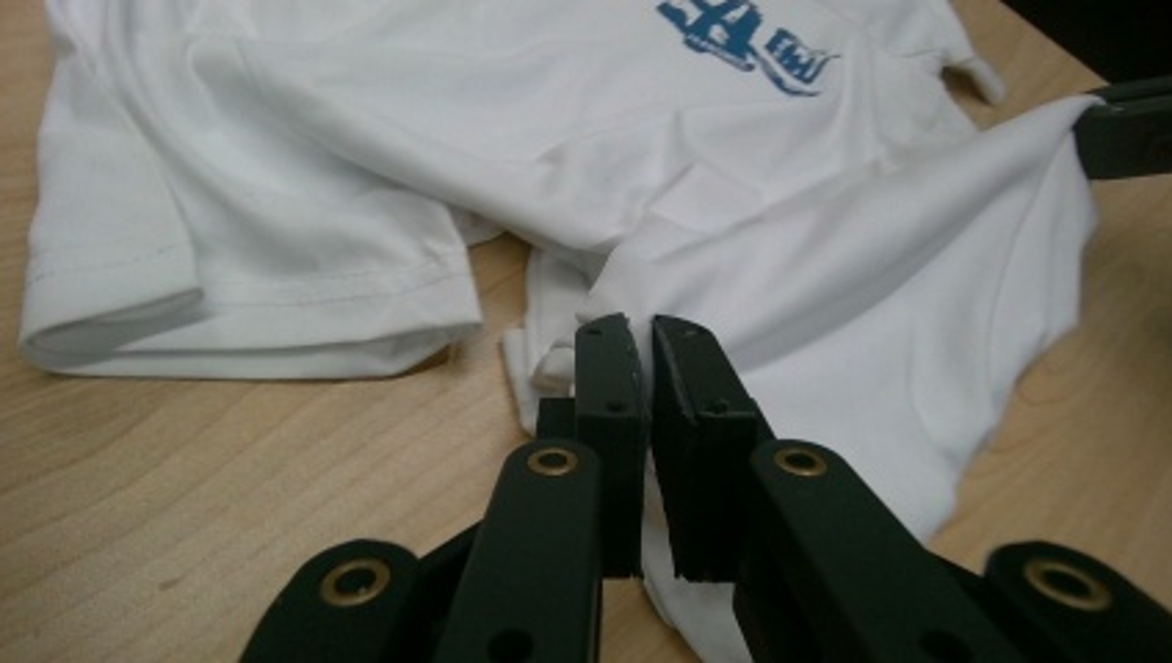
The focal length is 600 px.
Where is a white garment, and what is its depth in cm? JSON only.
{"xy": [523, 103], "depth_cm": 20.5}
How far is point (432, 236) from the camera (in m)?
0.166
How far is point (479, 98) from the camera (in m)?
0.201
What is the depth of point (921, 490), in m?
0.120
